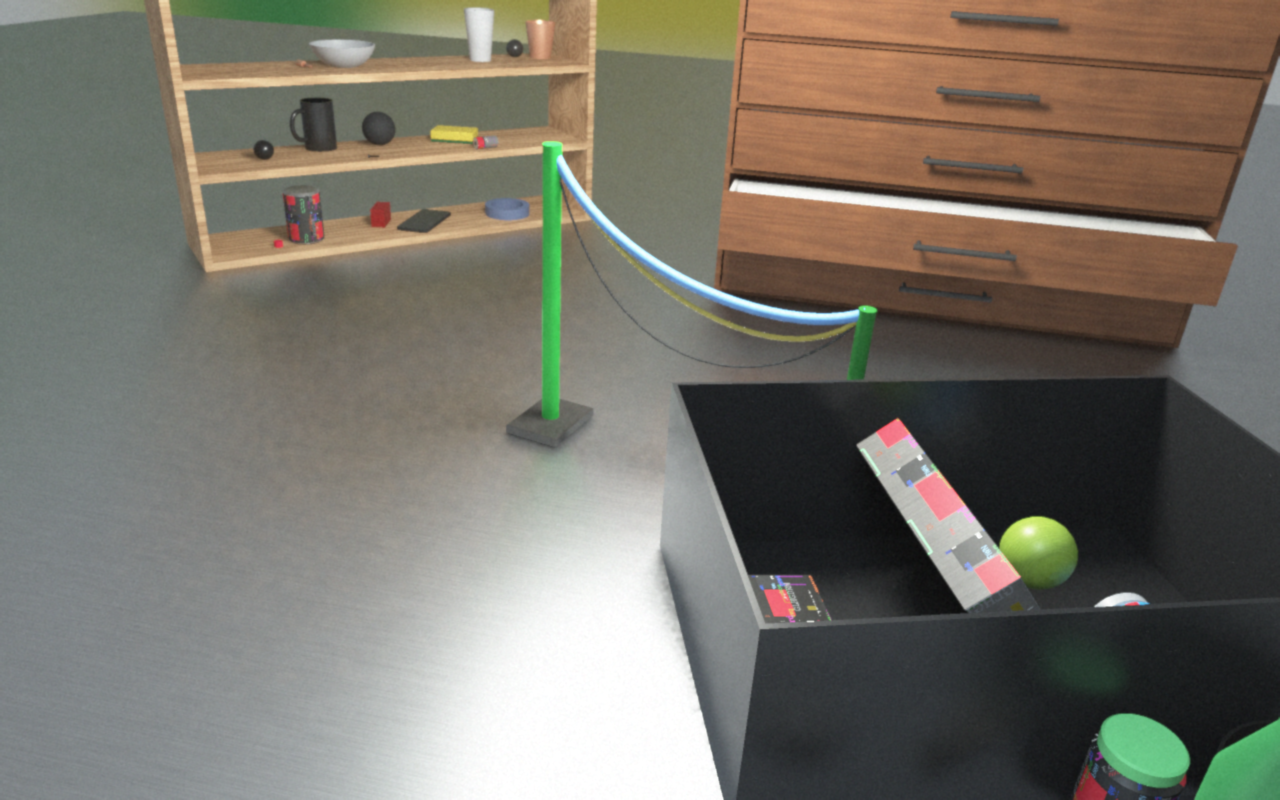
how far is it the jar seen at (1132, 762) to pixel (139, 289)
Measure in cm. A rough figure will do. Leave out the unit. 175
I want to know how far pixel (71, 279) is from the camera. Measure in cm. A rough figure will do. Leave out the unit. 179
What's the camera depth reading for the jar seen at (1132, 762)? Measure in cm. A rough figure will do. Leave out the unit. 71
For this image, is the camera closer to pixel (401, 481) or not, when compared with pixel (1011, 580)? No
